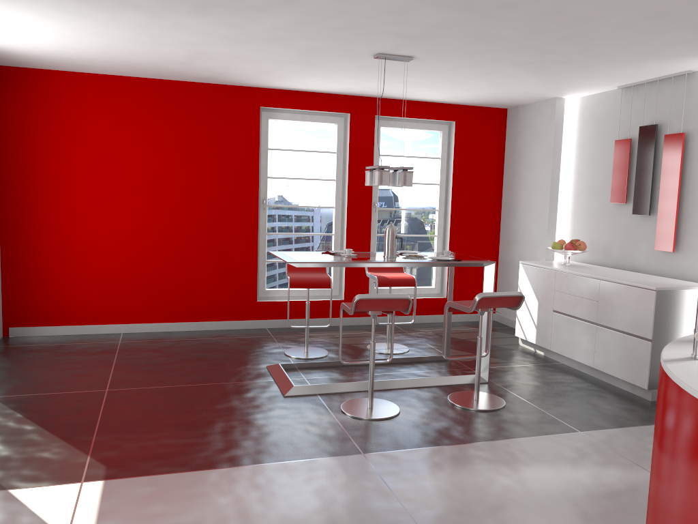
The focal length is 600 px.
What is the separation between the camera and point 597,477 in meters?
3.30

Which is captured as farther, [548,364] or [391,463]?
[548,364]

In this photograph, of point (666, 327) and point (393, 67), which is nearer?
point (666, 327)

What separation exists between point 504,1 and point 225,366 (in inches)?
139

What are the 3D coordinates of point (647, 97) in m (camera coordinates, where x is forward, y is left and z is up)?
(5.48, -2.71, 1.49)

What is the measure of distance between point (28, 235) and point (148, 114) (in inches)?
65.8

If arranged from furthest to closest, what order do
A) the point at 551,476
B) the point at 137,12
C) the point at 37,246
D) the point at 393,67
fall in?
the point at 37,246 → the point at 393,67 → the point at 137,12 → the point at 551,476

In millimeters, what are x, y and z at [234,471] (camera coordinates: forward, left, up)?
(3230, 610, -1120)

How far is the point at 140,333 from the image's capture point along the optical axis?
6251mm

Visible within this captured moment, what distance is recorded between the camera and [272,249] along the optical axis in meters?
6.77

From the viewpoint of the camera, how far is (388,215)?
7136mm

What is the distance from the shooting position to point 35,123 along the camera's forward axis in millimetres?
5827

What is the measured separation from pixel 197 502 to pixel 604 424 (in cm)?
275

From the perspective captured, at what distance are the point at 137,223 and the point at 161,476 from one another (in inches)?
142

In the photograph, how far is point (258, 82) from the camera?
20.1ft

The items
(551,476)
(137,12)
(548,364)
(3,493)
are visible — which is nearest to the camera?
(3,493)

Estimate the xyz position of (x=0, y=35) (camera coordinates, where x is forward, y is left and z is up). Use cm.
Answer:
(456, 263, 171)

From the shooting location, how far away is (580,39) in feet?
13.6

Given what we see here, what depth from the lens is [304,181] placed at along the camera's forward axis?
6.79 m

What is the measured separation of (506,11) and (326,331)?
13.0 ft

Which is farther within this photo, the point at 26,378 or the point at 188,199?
the point at 188,199

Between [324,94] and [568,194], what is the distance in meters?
2.86

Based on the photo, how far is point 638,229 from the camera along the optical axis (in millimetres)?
5585
